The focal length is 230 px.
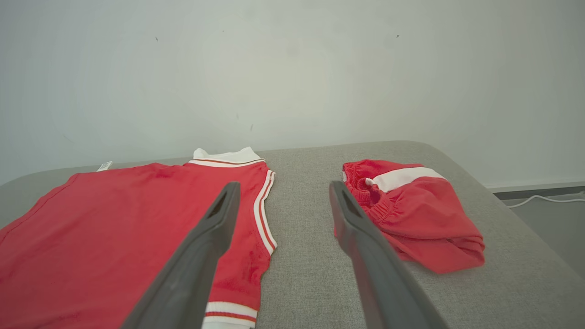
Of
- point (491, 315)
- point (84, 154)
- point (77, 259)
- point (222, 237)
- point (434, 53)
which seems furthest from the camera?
point (84, 154)

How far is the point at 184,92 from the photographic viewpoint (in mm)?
572

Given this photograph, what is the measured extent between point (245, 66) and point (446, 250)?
0.52 meters

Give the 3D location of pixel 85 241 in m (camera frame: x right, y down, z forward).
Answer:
(-0.276, 0.106, 0.292)

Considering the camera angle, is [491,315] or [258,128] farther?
[258,128]

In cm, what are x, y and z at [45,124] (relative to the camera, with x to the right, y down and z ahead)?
(-71.0, -11.5, 61.8)

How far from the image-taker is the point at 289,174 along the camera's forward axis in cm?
39.3

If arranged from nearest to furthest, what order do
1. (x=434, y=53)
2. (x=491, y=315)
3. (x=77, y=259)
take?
(x=491, y=315) → (x=77, y=259) → (x=434, y=53)

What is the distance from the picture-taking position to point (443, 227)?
0.764 feet

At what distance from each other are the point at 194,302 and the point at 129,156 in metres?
0.77

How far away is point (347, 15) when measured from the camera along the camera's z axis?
1.581 ft

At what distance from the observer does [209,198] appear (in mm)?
344

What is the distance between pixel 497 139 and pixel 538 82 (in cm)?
17.1

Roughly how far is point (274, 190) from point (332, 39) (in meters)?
0.38

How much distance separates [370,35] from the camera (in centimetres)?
50.3

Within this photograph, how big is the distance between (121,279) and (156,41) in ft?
1.66

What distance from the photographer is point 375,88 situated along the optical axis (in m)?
0.56

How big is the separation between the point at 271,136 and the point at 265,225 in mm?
393

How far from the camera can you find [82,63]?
0.53 metres

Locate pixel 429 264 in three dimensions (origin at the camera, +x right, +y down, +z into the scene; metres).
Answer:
(0.143, 0.104, 0.227)

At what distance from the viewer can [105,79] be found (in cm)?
55.4

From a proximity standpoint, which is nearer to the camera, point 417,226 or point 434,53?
point 417,226

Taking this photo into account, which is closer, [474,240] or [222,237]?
[222,237]
